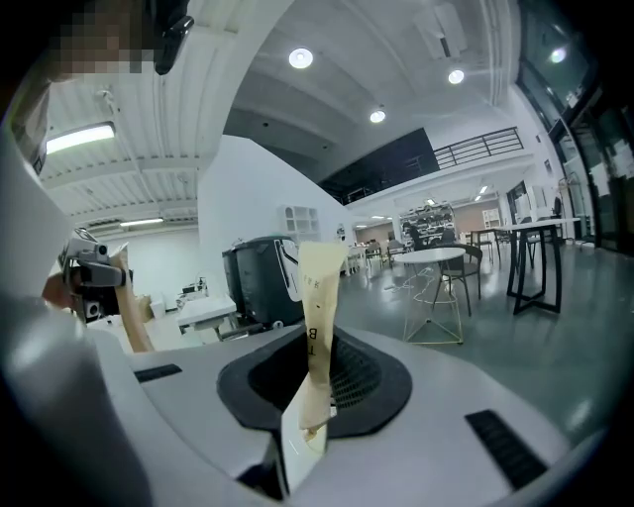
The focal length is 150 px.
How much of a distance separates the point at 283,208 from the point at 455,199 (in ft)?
21.95

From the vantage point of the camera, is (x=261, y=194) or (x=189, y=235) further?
(x=189, y=235)

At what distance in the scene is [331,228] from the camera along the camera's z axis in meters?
4.27

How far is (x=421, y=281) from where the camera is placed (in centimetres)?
230.8

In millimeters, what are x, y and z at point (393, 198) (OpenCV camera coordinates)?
(3011, -2153, 5516)

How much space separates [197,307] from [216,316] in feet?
1.08

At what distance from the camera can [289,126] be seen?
4.97 meters

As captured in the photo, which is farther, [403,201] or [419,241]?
[403,201]

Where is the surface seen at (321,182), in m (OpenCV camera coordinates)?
(0.116, -4.017, 8.246)

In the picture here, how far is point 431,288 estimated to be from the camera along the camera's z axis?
1.90 m

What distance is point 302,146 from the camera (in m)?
6.27

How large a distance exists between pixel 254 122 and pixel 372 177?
18.855 ft

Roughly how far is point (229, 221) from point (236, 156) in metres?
1.47

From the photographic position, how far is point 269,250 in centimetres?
161.2

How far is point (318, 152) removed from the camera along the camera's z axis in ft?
22.88

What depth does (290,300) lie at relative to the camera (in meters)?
1.70

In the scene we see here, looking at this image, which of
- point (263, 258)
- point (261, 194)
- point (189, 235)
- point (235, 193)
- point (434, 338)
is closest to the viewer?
point (434, 338)

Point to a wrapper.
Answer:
(319,317)
